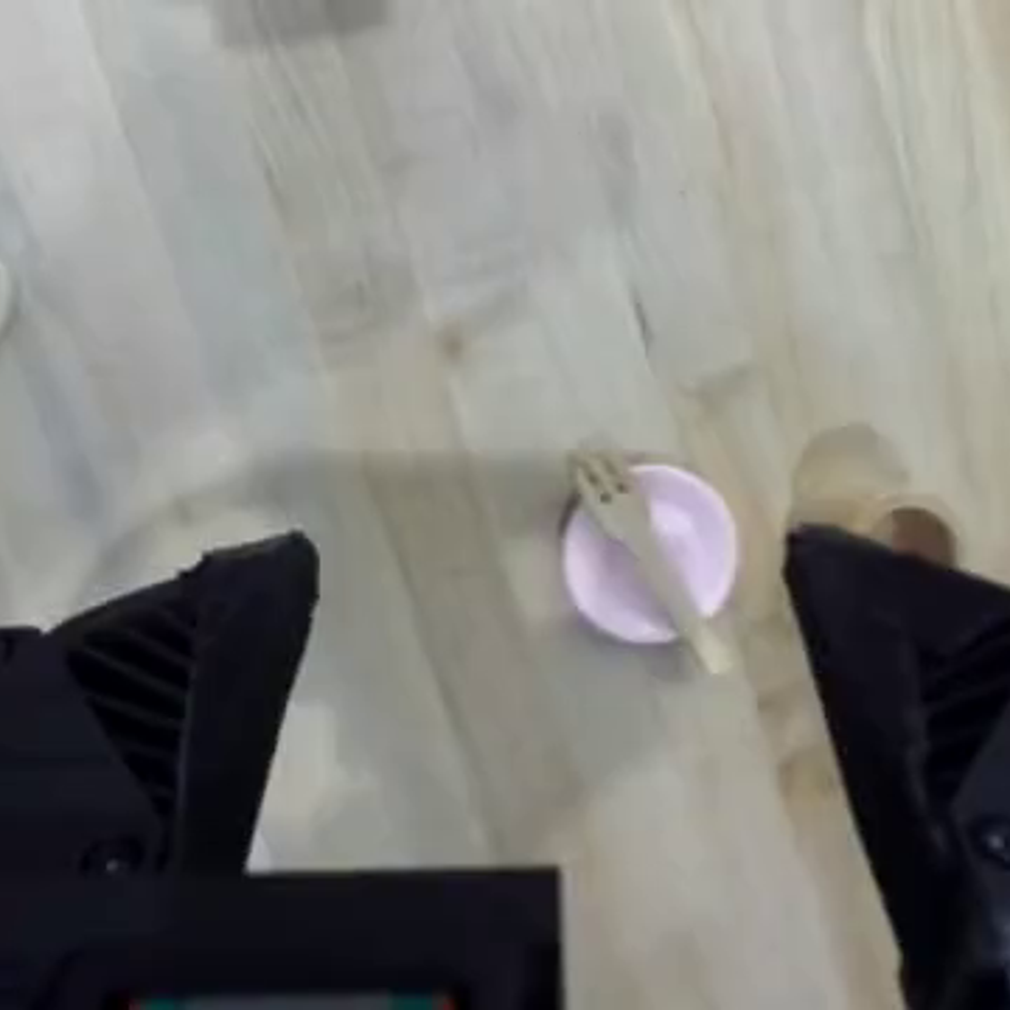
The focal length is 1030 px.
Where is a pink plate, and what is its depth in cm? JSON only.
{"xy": [691, 517], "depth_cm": 46.0}
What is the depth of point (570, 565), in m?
0.45
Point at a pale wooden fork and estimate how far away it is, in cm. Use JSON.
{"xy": [610, 492], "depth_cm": 44.2}
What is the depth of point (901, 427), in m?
0.48
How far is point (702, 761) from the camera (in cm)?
47.7
